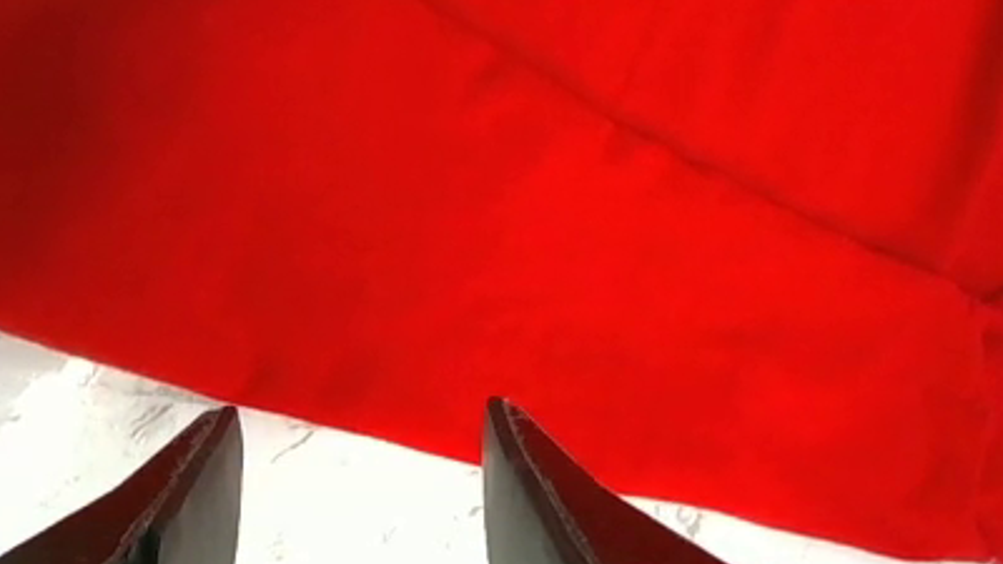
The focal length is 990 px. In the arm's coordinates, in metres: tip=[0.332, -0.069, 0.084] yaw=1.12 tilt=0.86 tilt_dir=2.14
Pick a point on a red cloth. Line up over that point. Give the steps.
Red cloth: pixel (650, 73)
Where the gripper would land: (191, 350)
Gap right in the image ≈ 0.130 m
Gap up in the image ≈ 0.060 m
Image right, in the arm's axes = (cos(yaw), sin(yaw)) = (cos(1.12), sin(1.12)) = (0.436, 0.900)
Image up, in the arm's axes = (-sin(yaw), cos(yaw)) = (-0.900, 0.436)
Move = gap right × image right + gap up × image up = 0.130 × (0.436, 0.900) + 0.060 × (-0.900, 0.436) = (0.003, 0.143) m
Target = tip + move = (0.332, -0.069) + (0.003, 0.143) = (0.335, 0.074) m
Length of the move = √(0.003² + 0.143²) = 0.143 m
Lined up already (within 0.02 m)? 0.143 ≥ 0.02, so no
